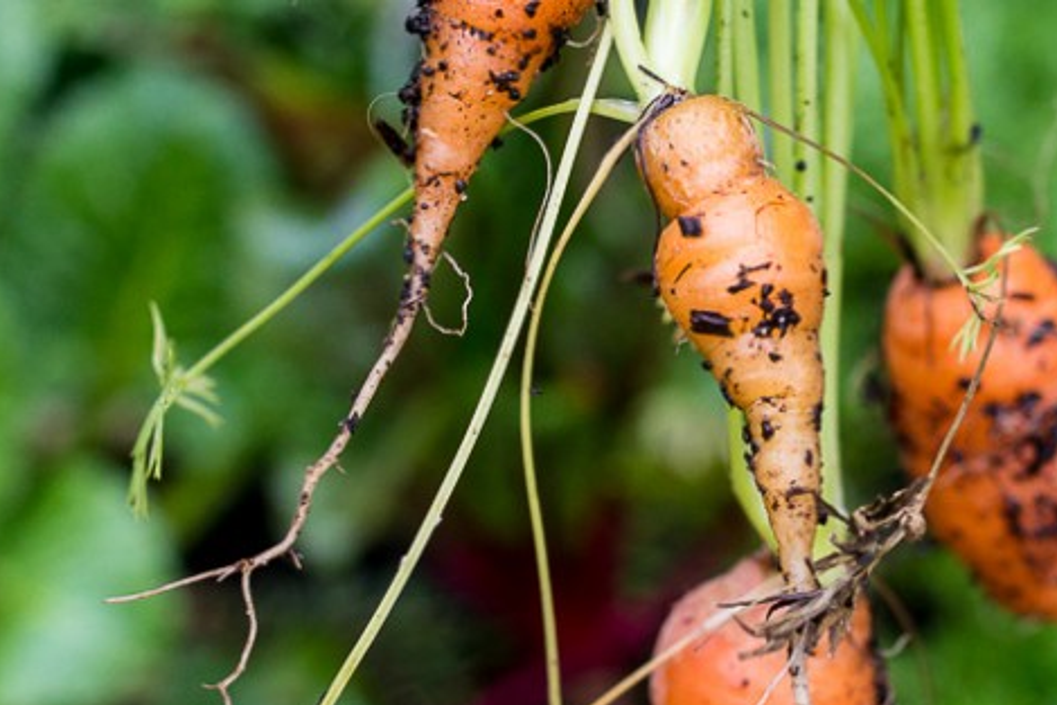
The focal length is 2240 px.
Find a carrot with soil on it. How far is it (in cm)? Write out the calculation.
Location: (744, 300)
Edges: (690, 97), (816, 589)
Apparent size = √((816 − 690)² + (589 − 97)²) = 508 px
Actual size ≈ 7.2 cm
Distance from the camera = focal length × actual size / apparent size = 2240 × 7.2 / 508 = 31.7 cm
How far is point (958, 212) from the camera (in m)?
0.361
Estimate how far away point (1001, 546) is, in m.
0.389
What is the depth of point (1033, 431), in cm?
37.9
